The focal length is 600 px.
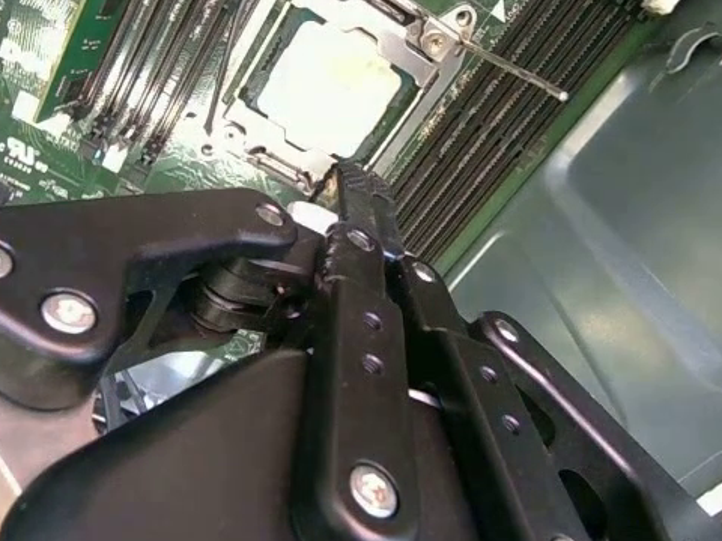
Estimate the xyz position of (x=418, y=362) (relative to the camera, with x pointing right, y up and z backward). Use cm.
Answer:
(1.0, -1.6, -10.5)

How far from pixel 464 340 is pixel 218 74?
0.158m

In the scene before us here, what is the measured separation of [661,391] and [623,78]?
0.128 metres

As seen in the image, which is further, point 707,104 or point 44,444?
point 707,104

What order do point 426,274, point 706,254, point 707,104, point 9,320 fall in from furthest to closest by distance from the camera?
1. point 707,104
2. point 706,254
3. point 426,274
4. point 9,320

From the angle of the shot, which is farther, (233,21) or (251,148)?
(251,148)

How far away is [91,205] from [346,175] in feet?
0.264

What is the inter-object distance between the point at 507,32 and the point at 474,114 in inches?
1.27

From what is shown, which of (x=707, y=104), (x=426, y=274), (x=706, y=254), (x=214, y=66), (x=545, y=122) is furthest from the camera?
(x=545, y=122)

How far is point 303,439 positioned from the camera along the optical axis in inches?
2.80

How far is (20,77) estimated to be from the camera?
21.2 centimetres

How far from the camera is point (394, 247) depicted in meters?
0.134

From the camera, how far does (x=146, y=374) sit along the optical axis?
0.315 metres

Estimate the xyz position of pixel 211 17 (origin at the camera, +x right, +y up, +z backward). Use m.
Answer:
(-0.053, 0.091, -0.205)

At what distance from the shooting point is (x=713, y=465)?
132 mm

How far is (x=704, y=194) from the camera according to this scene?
178 millimetres

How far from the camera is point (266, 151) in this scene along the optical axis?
0.231m

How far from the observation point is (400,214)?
255mm

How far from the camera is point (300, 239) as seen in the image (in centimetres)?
11.9

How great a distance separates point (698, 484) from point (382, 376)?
0.089 m

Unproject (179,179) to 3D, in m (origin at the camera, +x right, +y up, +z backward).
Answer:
(-0.075, 0.038, -0.241)

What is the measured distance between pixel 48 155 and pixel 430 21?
0.159 meters

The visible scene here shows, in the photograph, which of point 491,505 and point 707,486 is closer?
point 491,505
